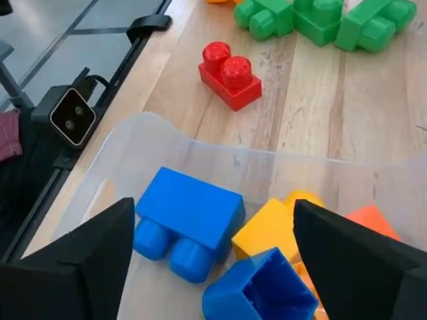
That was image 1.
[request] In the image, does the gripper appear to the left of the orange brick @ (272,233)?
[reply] Yes.
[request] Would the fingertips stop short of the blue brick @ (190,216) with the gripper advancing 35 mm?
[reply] Yes.
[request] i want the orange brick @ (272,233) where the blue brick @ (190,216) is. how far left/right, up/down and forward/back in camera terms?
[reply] 47 mm to the left, then 6 mm up, then 17 mm forward.
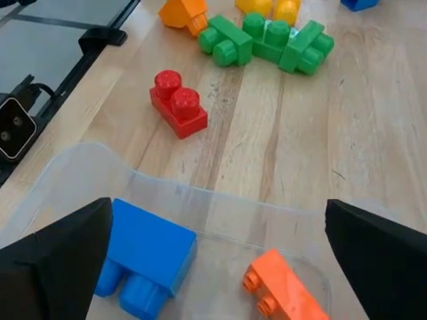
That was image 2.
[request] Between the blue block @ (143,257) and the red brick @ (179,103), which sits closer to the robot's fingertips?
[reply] The blue block.
